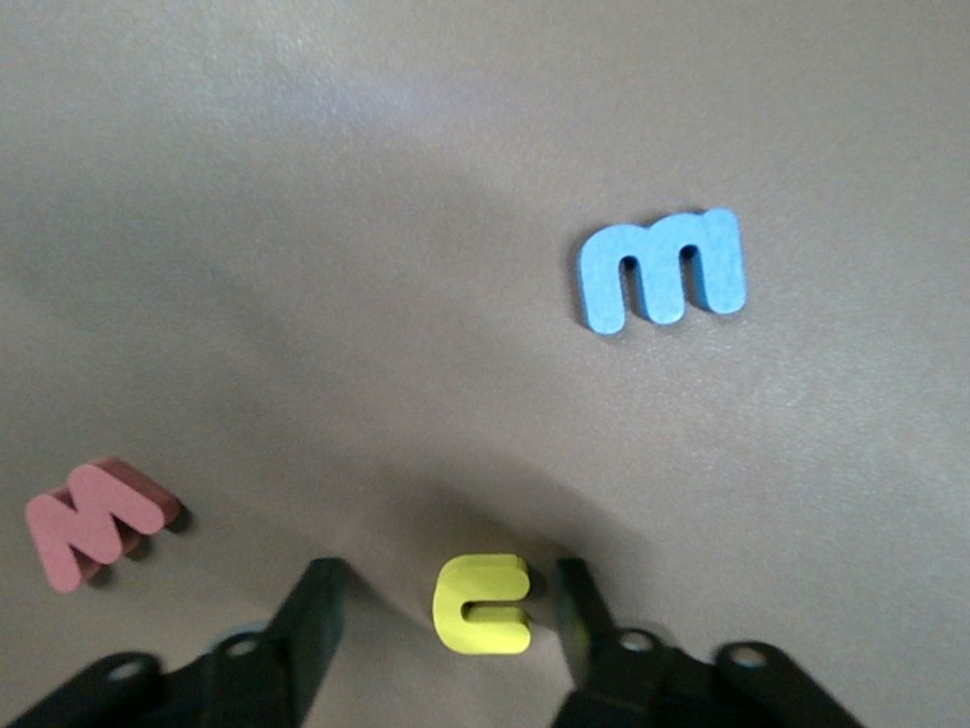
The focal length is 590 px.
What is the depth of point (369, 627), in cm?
15.4
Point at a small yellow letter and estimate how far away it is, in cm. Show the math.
Pixel: (452, 605)
Edge pixels: (481, 554), (481, 654)
Size in the image = 654 − 554 = 100 px
Physical size ≈ 2.5 cm
Distance from the camera = focal length × physical size / size in the image = 590 × 2.5 / 100 = 14.8 cm
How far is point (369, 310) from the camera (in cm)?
14.3
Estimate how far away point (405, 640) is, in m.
0.154
